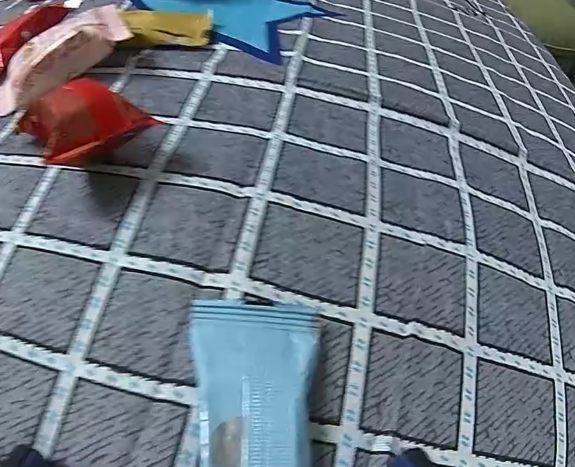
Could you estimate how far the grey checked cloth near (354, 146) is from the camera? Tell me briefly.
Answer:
The grey checked cloth near (354, 146) has a depth from the camera of 18.7 centimetres.
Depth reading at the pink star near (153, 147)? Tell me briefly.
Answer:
I can't spot any pink star.
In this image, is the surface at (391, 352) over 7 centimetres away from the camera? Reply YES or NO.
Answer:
YES
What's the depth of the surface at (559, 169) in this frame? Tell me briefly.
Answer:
From the viewpoint of this photo, the surface at (559, 169) is 21.5 centimetres away.
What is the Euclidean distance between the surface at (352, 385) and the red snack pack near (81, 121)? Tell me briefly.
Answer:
Going straight from the surface at (352, 385) to the red snack pack near (81, 121) covers 12.8 centimetres.
